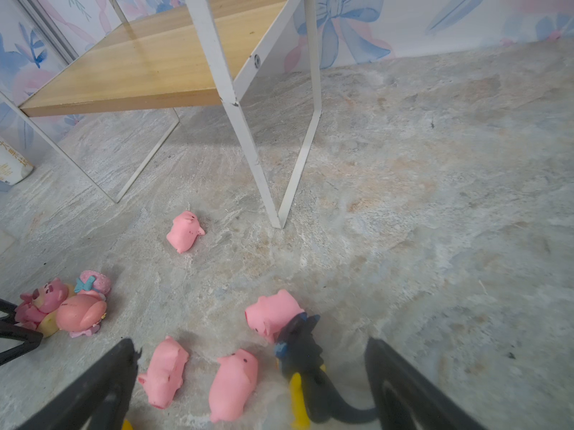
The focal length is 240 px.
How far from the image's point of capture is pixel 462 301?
0.211m

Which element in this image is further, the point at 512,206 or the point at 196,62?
the point at 512,206

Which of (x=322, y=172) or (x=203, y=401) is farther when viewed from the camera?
(x=322, y=172)

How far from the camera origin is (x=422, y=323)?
206 mm

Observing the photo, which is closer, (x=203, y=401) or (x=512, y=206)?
(x=203, y=401)

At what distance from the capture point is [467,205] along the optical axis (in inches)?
10.08

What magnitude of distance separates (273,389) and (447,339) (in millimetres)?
136

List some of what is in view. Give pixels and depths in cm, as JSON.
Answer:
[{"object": "black-and-yellow creature", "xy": [301, 361], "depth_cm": 16.8}, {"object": "pig", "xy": [163, 372], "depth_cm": 18.6}]

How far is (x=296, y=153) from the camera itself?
344mm

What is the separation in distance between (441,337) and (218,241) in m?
0.223

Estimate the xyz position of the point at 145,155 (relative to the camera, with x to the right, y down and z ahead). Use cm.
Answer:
(-26.7, -10.4, 42.0)

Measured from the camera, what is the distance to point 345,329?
0.688 feet

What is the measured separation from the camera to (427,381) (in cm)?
7.6

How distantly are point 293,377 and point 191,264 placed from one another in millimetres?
165

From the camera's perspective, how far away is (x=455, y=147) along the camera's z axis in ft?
0.979

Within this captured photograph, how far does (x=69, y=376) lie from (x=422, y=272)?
357mm

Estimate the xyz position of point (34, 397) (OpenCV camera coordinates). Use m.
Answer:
(-0.258, 0.176, 0.213)

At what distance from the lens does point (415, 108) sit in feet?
1.139
